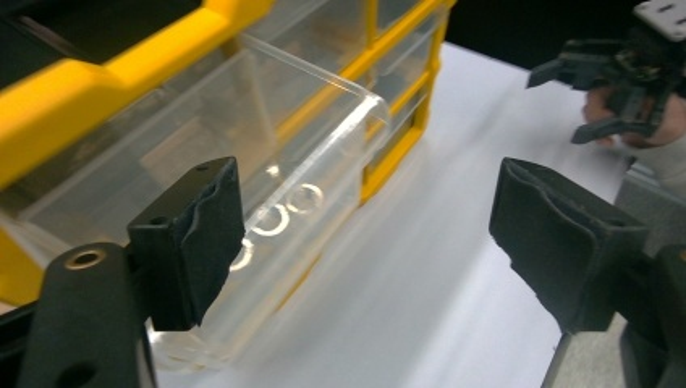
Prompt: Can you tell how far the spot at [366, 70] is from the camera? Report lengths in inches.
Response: 11.9 inches.

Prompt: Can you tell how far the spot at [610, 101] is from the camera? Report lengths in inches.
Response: 14.9 inches.

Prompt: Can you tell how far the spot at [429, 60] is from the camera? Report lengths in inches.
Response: 16.0 inches.

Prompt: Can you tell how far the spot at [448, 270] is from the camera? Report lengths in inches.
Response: 15.9 inches.

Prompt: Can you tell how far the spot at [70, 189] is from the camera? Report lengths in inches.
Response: 5.3 inches.

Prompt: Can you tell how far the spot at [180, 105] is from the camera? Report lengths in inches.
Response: 6.2 inches.

